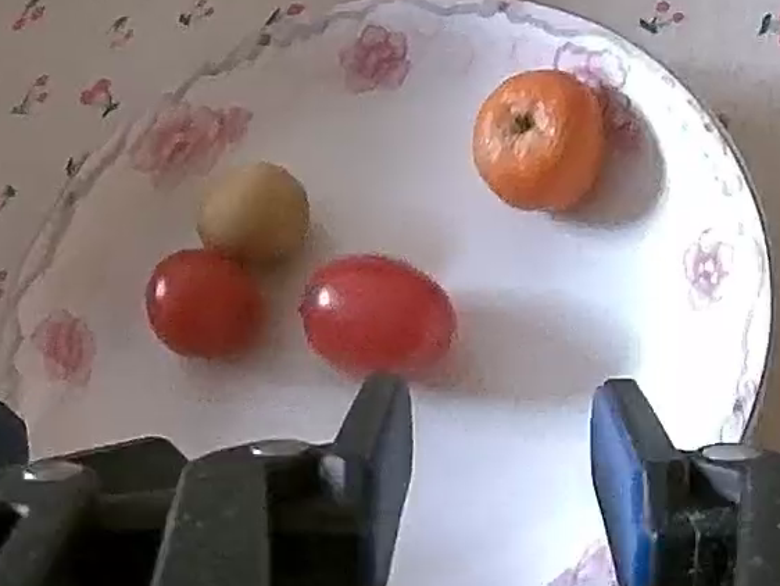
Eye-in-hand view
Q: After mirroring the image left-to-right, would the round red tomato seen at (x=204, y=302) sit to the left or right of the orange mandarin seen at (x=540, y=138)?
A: right
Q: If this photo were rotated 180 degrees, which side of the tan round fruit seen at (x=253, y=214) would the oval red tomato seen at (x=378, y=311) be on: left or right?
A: left
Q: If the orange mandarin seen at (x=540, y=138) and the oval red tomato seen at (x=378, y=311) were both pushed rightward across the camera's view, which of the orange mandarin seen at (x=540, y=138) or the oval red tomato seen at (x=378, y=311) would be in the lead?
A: the orange mandarin
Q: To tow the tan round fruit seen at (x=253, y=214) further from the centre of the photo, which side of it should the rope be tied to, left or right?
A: left
